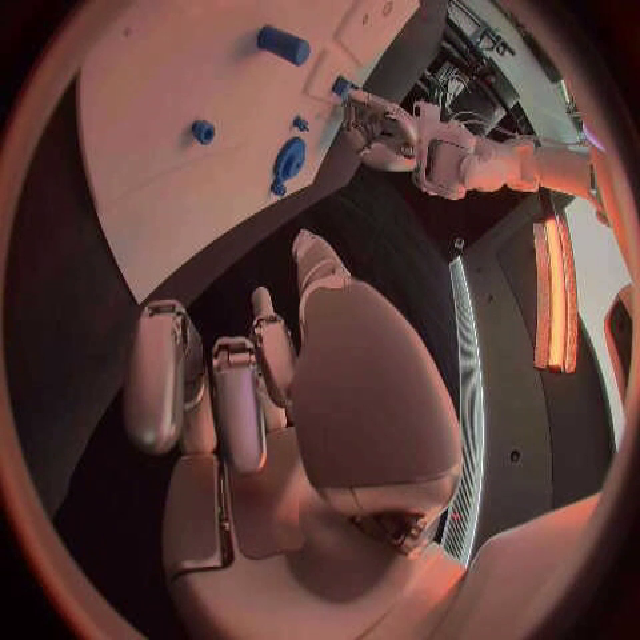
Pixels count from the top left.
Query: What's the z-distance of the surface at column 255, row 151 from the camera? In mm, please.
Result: roughly 164 mm
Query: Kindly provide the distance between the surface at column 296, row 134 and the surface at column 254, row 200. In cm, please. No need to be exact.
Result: roughly 10 cm
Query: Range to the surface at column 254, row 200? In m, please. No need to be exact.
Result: roughly 0.24 m
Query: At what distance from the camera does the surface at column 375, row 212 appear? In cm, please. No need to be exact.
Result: roughly 155 cm
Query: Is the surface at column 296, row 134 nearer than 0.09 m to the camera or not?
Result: no
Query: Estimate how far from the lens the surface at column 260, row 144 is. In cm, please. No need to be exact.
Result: roughly 16 cm
